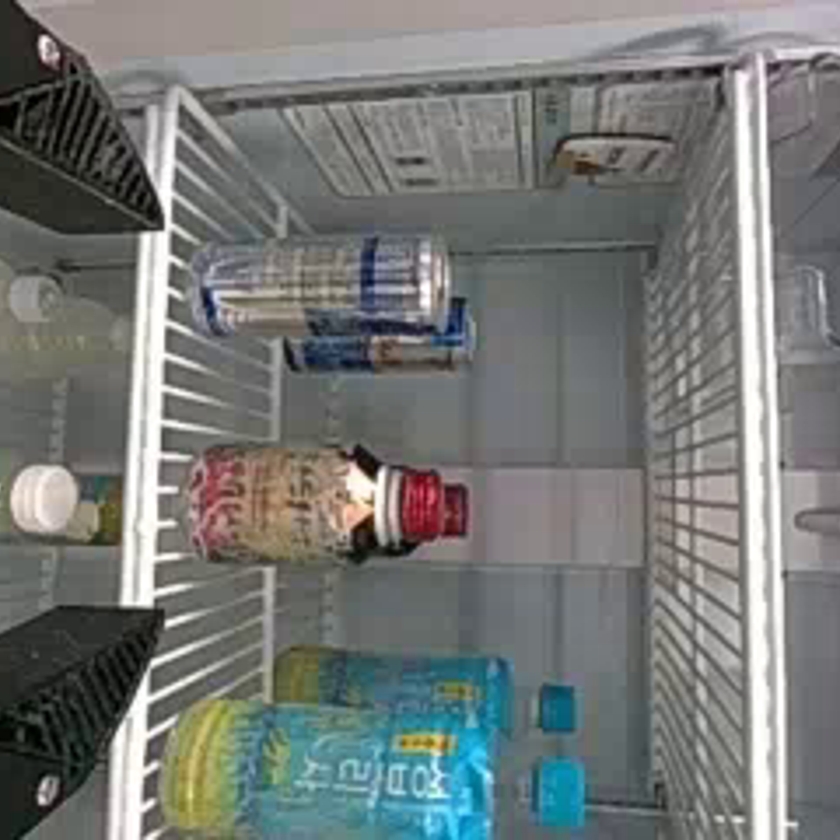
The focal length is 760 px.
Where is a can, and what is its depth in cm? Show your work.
Location: (316, 285)
Edge pixels: (190, 291), (449, 281)
Size in pixels = √((449 - 190)² + (291 - 281)²) = 259 px
Physical size ≈ 13.5 cm
Distance from the camera = focal length × physical size / size in pixels = 760 × 13.5 / 259 = 39.6 cm
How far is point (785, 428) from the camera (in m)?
0.644
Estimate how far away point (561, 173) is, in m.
0.495
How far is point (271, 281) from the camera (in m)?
0.389
